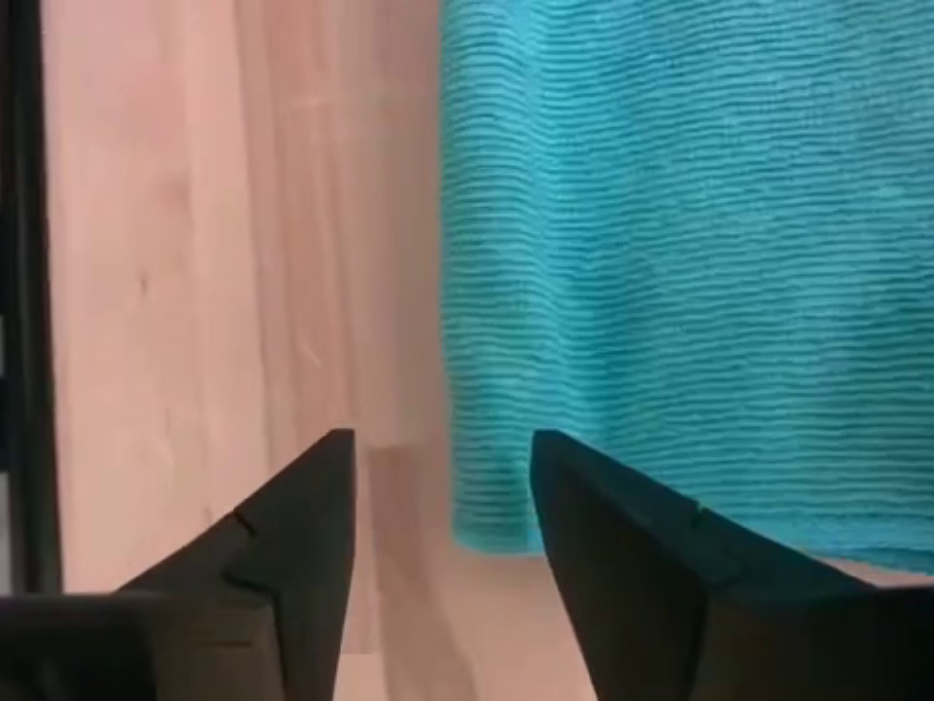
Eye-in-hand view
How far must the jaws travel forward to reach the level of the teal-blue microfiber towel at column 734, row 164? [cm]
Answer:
Ignoring sideways offset, the teal-blue microfiber towel at column 734, row 164 is ahead of the fingertips along the gripper's axis by 2.5 cm.
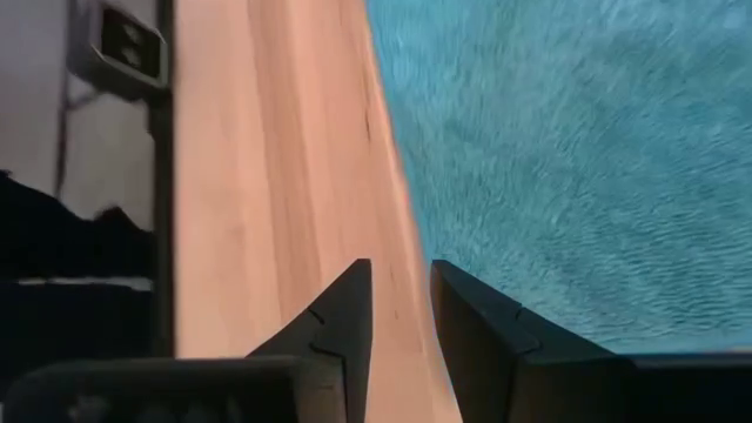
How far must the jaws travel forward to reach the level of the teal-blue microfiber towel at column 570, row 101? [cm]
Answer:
Ignoring sideways offset, the teal-blue microfiber towel at column 570, row 101 is ahead of the fingertips along the gripper's axis by 6.9 cm.
